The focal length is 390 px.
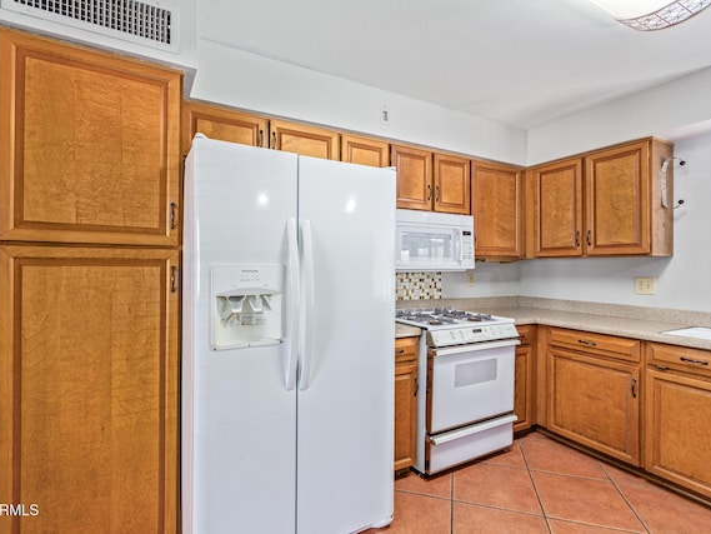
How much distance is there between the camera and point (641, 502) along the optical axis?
211cm

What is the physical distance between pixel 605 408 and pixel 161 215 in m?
2.73

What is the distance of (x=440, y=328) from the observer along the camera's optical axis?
7.78 feet

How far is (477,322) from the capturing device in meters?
2.60

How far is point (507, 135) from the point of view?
10.7 ft

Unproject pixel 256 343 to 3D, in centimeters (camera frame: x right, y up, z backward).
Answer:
(-39, -30, -154)

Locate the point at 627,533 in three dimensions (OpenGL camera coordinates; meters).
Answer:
(1.27, -1.24, -1.86)

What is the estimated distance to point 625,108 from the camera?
2685 mm

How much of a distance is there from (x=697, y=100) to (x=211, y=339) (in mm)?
2960

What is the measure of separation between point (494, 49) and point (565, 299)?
2157 mm

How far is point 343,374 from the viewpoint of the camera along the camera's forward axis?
173 centimetres

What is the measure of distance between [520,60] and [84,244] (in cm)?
235

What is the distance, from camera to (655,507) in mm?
2065

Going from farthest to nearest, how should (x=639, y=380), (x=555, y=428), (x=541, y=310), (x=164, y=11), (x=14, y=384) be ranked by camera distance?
(x=541, y=310)
(x=555, y=428)
(x=639, y=380)
(x=164, y=11)
(x=14, y=384)

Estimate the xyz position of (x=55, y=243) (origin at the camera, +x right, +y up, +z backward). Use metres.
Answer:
(-1.08, 0.09, -1.40)

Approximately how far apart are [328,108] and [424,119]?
77 centimetres

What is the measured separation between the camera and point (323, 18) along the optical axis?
1857 millimetres

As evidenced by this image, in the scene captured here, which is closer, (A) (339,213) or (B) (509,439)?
(A) (339,213)

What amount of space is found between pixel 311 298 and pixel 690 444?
7.04 ft

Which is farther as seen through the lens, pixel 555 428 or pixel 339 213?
pixel 555 428

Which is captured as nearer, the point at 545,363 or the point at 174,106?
the point at 174,106

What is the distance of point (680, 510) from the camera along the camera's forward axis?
2.04m

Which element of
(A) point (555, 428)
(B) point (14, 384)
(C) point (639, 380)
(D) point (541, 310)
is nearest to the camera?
(B) point (14, 384)
